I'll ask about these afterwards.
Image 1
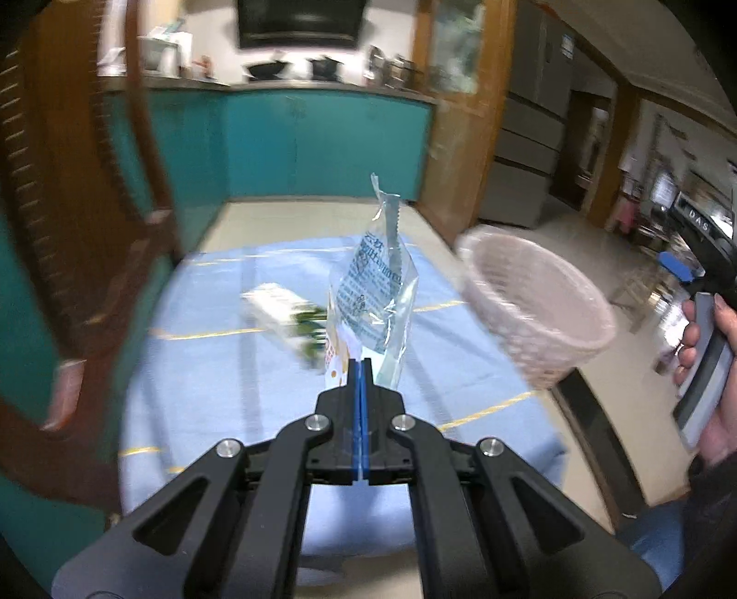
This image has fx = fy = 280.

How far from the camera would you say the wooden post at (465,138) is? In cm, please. 124.4 centimeters
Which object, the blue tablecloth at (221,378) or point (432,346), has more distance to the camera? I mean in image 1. point (432,346)
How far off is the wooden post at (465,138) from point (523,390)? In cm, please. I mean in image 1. 141.9 centimeters
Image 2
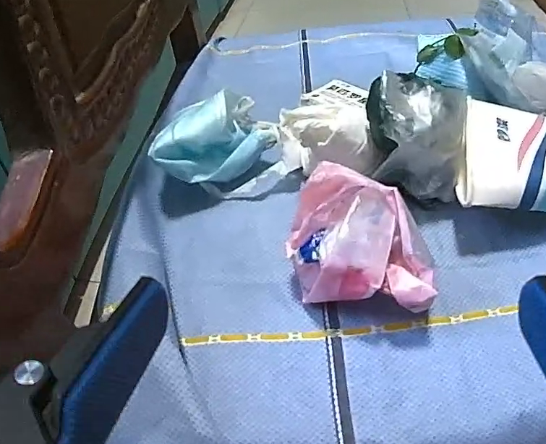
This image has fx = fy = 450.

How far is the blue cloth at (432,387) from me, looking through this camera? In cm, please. 19.3 centimeters
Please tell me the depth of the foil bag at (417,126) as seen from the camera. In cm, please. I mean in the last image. 22.3 centimeters
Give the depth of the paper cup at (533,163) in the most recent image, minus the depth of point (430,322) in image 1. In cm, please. -12.1 centimeters
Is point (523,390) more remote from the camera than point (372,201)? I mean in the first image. no
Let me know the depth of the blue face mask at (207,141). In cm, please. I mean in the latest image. 27.5 centimeters
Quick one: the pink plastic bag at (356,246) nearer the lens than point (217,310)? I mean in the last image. yes
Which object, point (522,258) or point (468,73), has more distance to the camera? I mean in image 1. point (468,73)
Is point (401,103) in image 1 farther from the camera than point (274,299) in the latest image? yes
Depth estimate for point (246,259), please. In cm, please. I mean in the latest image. 26.1 centimeters
